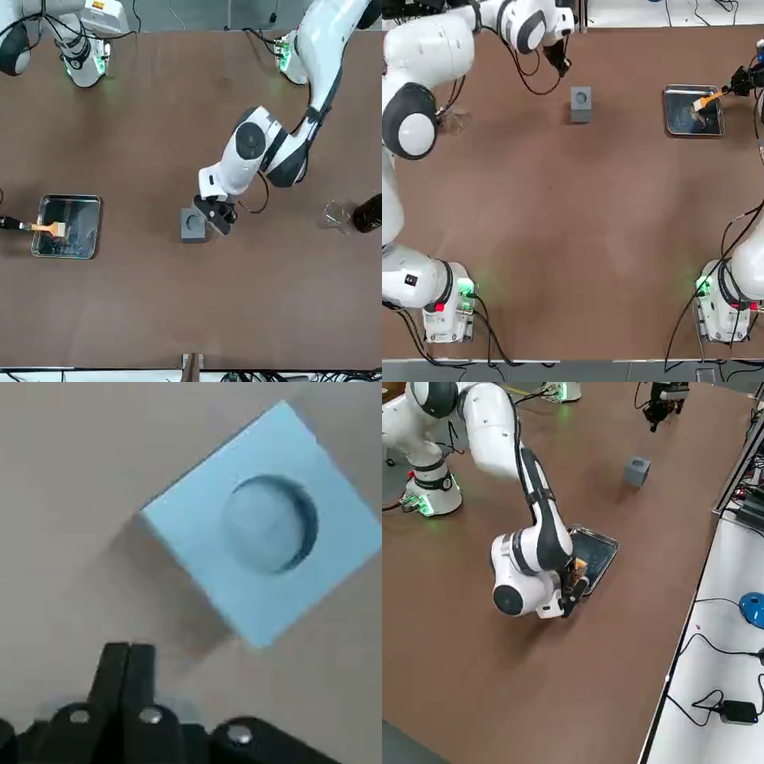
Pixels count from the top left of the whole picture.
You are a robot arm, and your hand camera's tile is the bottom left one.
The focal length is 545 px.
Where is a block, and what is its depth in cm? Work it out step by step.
Position in the image: (263, 540)
Endpoints: (197, 583), (339, 470)
Apparent size = √((339 - 197)² + (583 - 470)²) = 181 px
True size ≈ 9.3 cm
Depth = focal length · true size / apparent size = 545 · 9.3 / 181 = 28.0 cm
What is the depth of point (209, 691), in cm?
35.3
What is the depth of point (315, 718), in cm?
35.7
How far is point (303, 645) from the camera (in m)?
0.357
